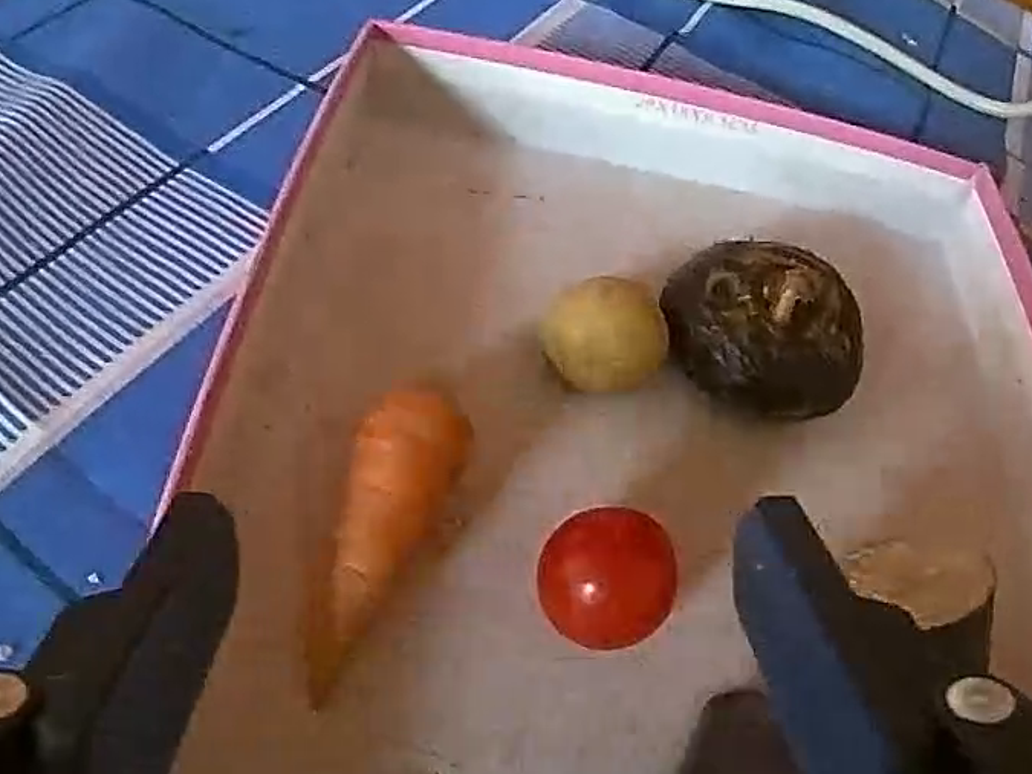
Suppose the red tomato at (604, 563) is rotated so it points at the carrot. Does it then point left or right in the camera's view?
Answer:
left
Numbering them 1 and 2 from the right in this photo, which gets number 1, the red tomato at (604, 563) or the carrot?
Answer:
the red tomato
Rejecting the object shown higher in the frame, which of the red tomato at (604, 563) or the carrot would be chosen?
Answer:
the red tomato
